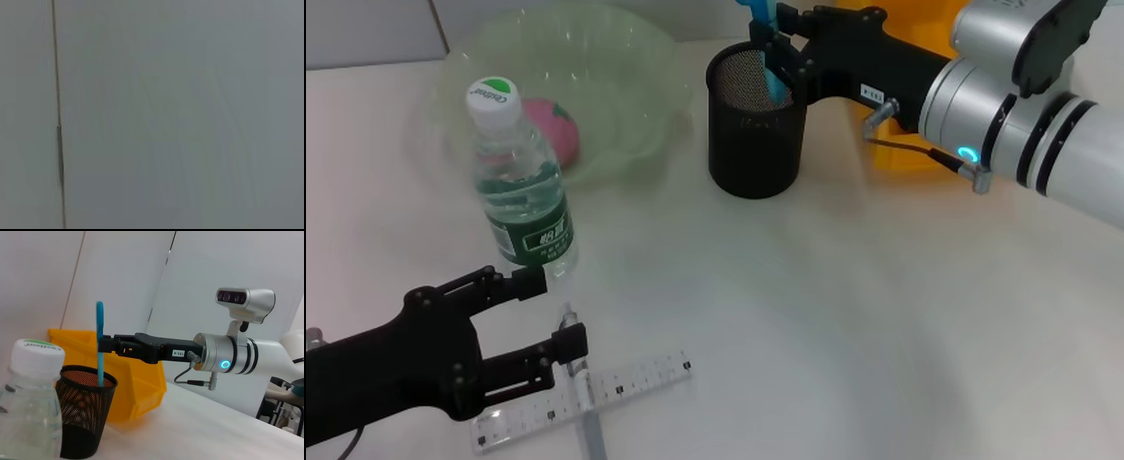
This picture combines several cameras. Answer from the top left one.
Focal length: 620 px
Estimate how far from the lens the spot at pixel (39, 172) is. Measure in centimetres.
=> 50.0 centimetres or so.
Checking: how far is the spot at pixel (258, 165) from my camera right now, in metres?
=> 0.375 metres.
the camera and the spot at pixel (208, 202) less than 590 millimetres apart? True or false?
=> true
